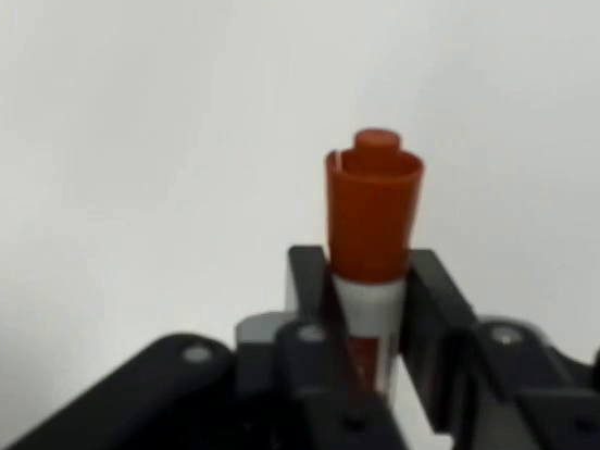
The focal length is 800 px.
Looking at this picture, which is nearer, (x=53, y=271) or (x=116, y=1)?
(x=53, y=271)

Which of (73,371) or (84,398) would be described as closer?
(84,398)

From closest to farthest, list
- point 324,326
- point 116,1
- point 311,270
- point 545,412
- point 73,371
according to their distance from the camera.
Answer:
point 545,412, point 324,326, point 311,270, point 73,371, point 116,1

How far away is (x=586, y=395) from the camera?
10.9 cm

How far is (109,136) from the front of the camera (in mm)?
349

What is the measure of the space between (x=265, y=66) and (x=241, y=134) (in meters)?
0.04

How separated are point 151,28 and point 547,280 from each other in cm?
21.5

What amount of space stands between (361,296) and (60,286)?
0.636 ft

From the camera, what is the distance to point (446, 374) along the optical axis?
14.2 cm

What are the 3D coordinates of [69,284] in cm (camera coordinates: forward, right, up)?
(32.5, -9.6, -2.5)

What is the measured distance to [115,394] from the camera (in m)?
0.11

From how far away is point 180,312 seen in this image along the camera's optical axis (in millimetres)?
331

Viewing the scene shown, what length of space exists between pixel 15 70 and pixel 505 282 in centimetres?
24.0

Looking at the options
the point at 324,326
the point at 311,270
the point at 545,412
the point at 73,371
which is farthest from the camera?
the point at 73,371

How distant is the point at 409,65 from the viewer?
394 mm

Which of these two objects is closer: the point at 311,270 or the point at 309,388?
the point at 309,388

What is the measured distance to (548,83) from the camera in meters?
0.41

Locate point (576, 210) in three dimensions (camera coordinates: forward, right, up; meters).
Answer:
(0.387, 0.127, 0.007)

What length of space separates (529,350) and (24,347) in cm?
23.7

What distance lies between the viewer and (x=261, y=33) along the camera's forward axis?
0.38 metres

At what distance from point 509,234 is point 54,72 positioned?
220 millimetres

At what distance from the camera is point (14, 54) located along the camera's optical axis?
35.2 centimetres

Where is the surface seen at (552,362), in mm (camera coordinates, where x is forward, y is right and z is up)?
(126, 38, -21)
